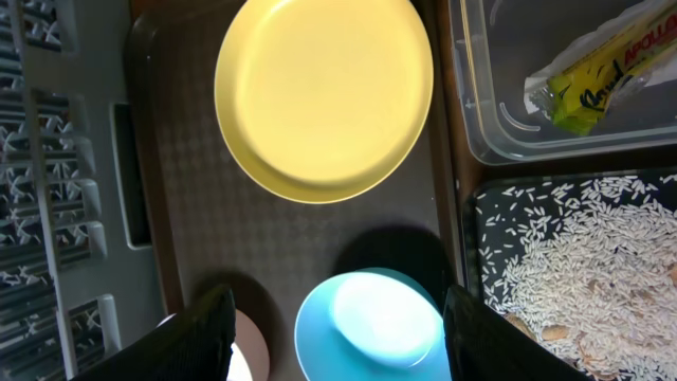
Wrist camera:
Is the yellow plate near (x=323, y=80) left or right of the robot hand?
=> left
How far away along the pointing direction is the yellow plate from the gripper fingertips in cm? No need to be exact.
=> 22 centimetres
